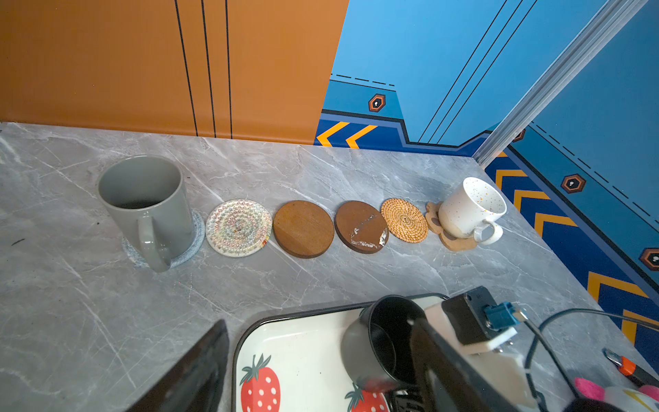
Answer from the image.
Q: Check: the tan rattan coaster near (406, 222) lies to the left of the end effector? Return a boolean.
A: False
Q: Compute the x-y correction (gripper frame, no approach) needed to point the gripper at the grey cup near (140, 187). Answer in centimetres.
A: To line the gripper up with the grey cup near (140, 187) in its own frame, it should move 22.6cm to the left and 2.9cm down.
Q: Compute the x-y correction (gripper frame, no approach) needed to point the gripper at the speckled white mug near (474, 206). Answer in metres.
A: Aligning the claw with the speckled white mug near (474, 206) in the tool frame takes 0.291m to the right and 0.112m down.
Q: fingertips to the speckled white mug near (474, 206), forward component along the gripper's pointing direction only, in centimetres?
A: About 31.5cm along the axis.
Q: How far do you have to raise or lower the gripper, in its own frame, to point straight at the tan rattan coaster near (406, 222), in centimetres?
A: The up/down offset of the tan rattan coaster near (406, 222) from the tool axis, in the tool frame, is 16.8cm down.
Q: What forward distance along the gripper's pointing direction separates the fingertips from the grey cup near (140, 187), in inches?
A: 8.3in forward.
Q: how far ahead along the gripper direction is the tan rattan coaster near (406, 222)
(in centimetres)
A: Roughly 35.7cm ahead of the tips.
